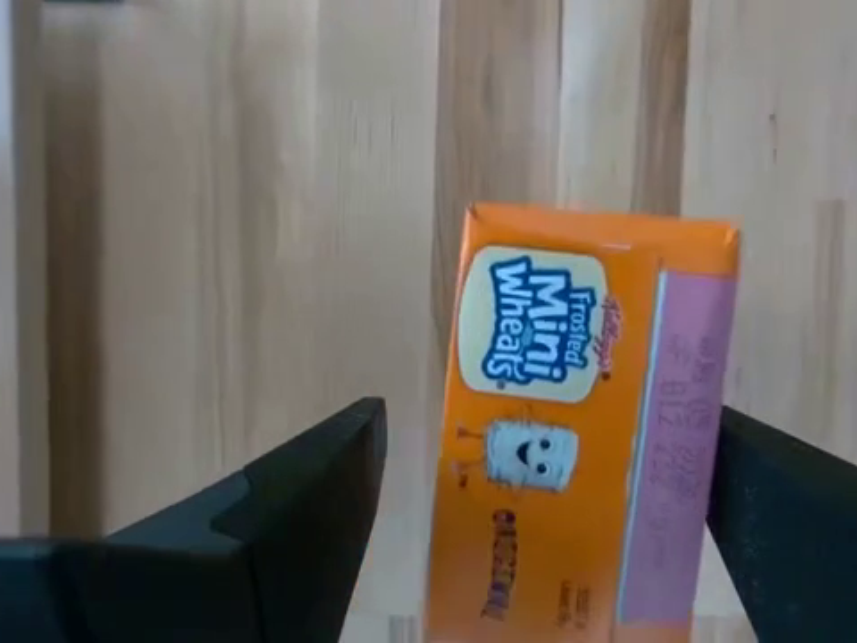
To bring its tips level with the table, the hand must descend 10.2cm.
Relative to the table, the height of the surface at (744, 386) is 0.0cm.
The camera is 21.1cm above the table.
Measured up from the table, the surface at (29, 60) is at 3.9cm.
